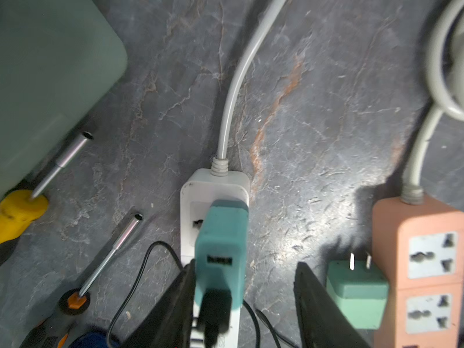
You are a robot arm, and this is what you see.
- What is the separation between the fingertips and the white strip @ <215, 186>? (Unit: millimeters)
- Roughly 58 mm.
